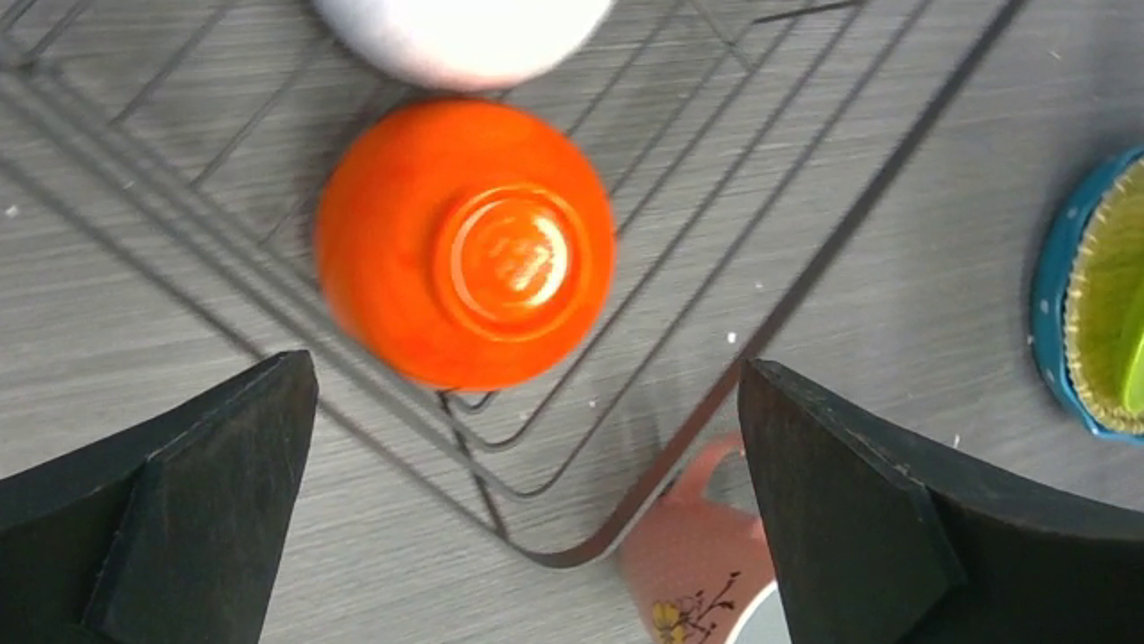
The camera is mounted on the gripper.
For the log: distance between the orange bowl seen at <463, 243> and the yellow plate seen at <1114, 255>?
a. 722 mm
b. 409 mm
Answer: b
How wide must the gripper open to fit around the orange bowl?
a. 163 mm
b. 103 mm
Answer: b
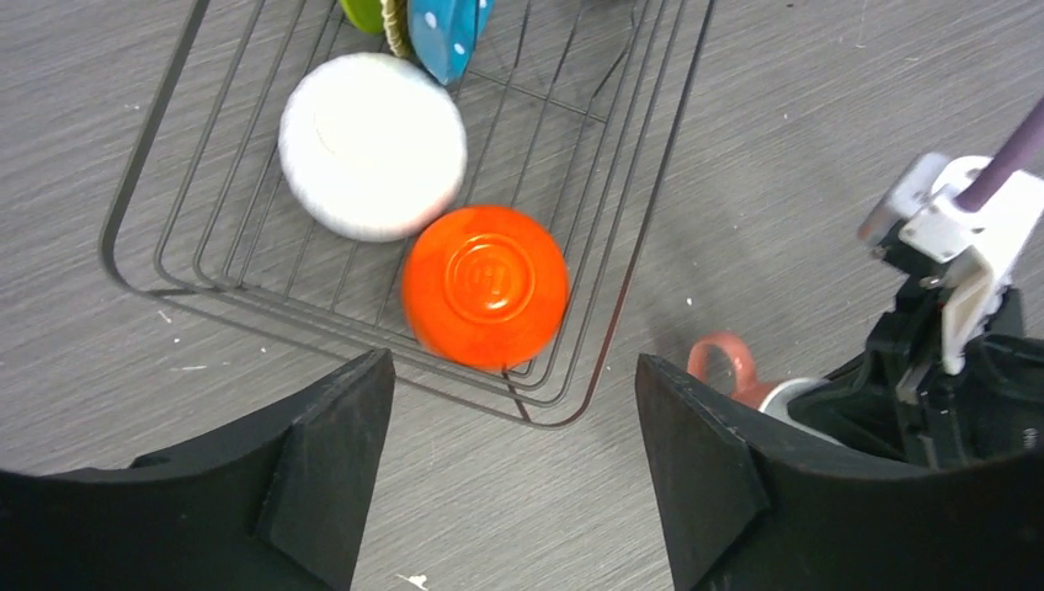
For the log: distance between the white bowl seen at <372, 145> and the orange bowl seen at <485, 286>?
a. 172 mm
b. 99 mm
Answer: b
